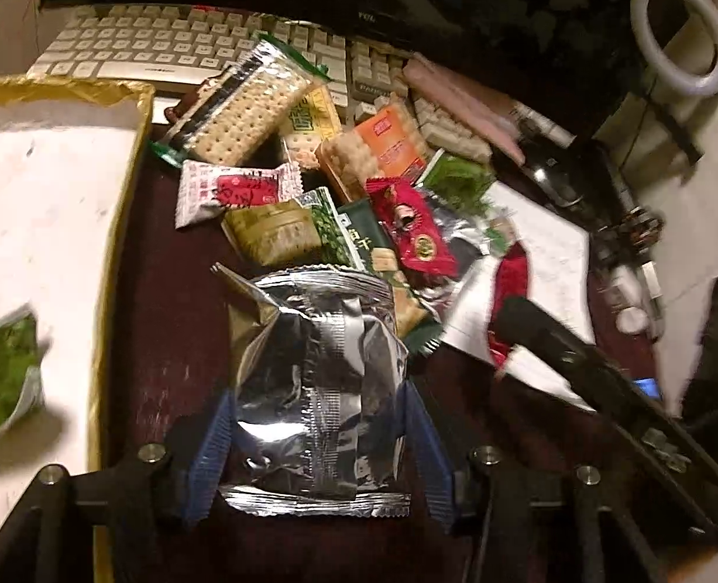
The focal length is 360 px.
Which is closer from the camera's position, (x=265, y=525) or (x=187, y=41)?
(x=265, y=525)

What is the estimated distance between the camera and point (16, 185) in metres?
0.135

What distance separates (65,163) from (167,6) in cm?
21.3

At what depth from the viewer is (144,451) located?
0.068 m

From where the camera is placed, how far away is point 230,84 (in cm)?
17.7

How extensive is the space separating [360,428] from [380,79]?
11.71 inches

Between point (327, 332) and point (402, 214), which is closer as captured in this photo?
point (327, 332)

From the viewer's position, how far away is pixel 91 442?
0.084 metres

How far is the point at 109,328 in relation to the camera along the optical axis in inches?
4.61

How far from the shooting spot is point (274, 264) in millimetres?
161

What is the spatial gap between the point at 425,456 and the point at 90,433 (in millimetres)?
102

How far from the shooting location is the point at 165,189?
6.95 inches

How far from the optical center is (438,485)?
0.075 metres

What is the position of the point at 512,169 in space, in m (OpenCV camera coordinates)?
(0.164, -0.127, 0.344)

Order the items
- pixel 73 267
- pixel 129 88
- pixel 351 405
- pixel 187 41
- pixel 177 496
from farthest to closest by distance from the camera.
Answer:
pixel 187 41, pixel 129 88, pixel 73 267, pixel 351 405, pixel 177 496

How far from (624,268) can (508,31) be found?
285mm

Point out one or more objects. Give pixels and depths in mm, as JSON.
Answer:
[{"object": "white keyboard", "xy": [181, 38], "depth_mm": 221}, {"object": "long cracker pack", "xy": [245, 103], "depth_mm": 182}, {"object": "crumpled silver foil packet", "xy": [321, 388], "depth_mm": 111}, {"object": "orange cracker pack", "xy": [380, 142], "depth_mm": 214}, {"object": "white-and-red packet", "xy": [234, 190], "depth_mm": 173}]

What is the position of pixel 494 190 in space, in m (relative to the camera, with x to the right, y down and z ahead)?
(0.124, -0.090, 0.303)
